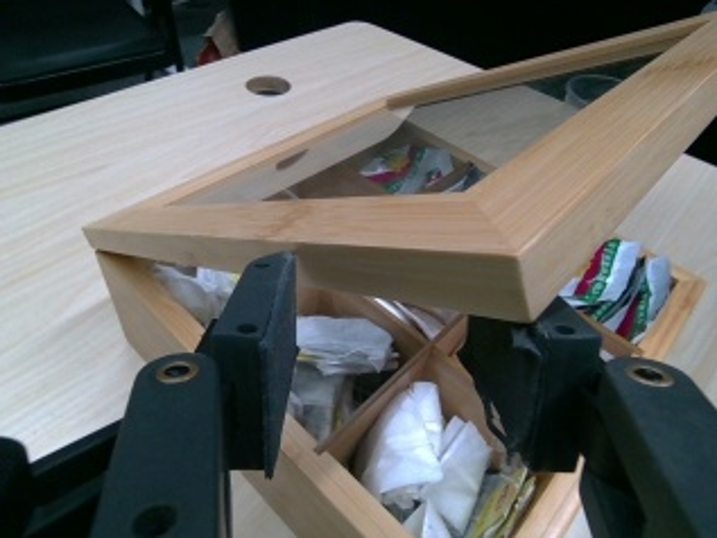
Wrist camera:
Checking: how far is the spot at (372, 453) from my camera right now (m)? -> About 0.20m.
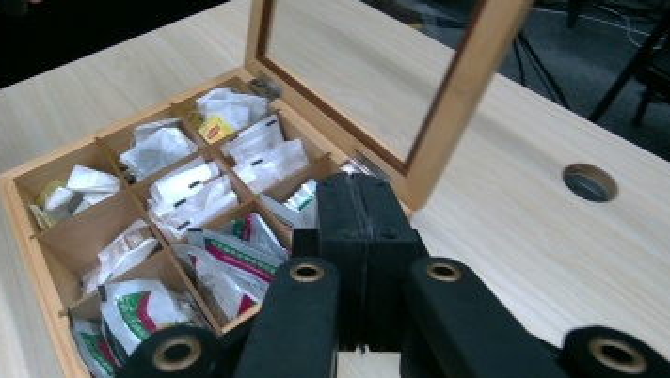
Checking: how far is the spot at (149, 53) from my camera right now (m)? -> About 0.54m.
